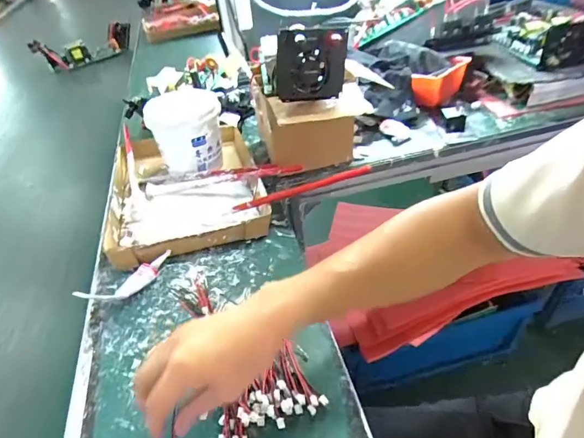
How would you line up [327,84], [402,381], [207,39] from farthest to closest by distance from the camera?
[207,39]
[402,381]
[327,84]

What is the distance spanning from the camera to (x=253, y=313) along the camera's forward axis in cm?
31.9

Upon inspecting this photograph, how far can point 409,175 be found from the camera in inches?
28.57

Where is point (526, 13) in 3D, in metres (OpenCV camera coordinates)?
(0.502, -0.441, 0.870)

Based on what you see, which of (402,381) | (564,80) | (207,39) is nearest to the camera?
(564,80)

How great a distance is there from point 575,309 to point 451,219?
3.453 feet

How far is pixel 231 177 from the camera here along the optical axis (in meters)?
0.63

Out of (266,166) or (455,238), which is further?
(266,166)

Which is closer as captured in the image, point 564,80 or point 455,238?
point 455,238

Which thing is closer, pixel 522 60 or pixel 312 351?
pixel 312 351

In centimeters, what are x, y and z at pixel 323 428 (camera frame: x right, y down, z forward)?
(2.9, 19.5, 35.9)

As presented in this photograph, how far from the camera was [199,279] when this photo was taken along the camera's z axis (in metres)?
0.51

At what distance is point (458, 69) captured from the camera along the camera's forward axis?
764 millimetres

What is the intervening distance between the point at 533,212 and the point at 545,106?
21.94 inches

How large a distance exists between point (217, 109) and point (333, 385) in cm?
48.2

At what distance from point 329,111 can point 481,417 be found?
0.44m

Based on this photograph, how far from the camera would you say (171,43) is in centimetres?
143.1

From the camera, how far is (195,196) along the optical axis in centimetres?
65.2

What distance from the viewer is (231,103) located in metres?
0.84

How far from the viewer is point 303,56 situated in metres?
0.53

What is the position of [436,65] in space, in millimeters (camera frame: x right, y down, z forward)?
(288, -306, 796)

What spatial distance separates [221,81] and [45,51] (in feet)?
2.62

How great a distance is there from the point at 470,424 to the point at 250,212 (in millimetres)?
400
